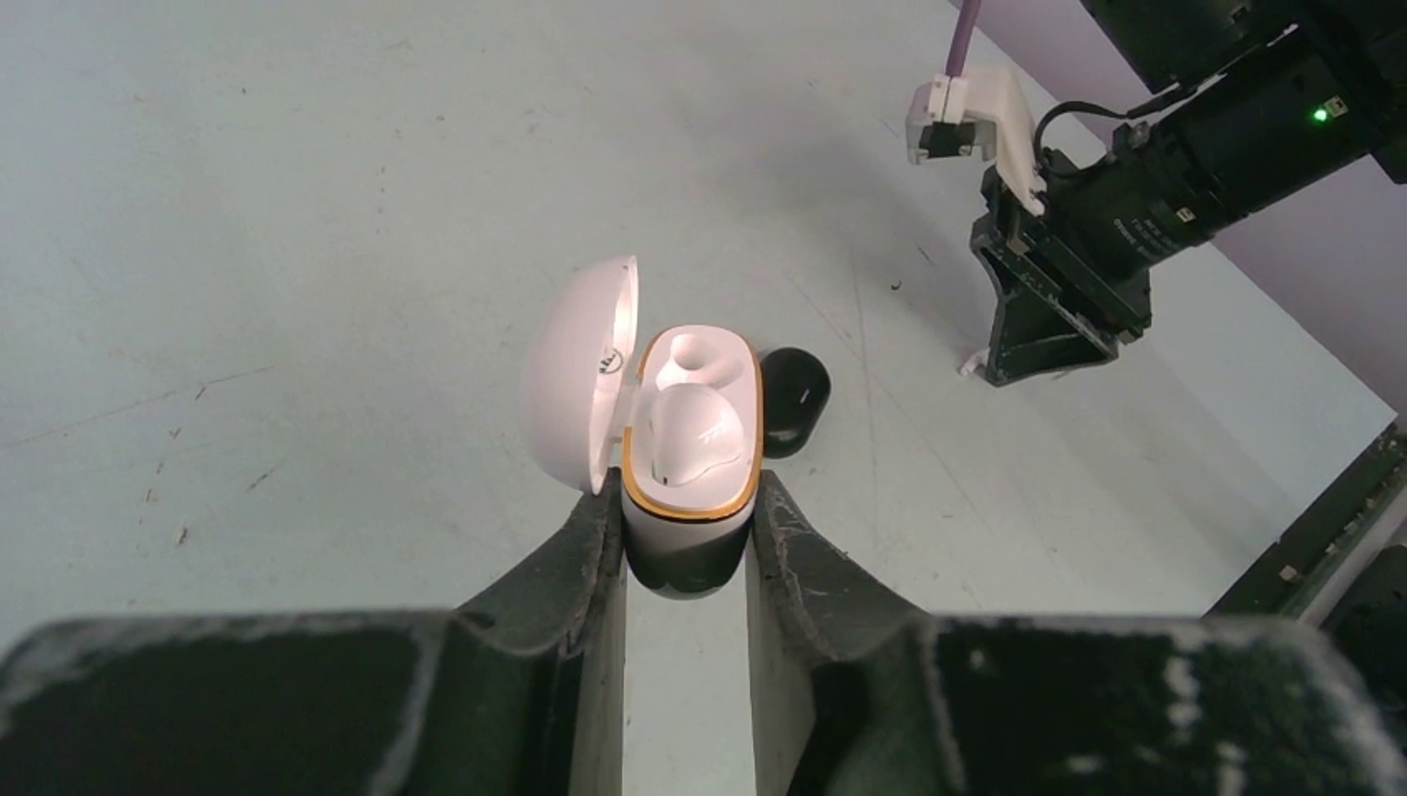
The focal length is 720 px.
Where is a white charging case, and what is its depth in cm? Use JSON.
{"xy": [681, 413], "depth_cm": 11.1}
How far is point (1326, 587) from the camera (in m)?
0.423
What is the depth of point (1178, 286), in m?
0.566
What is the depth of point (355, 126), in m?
0.394
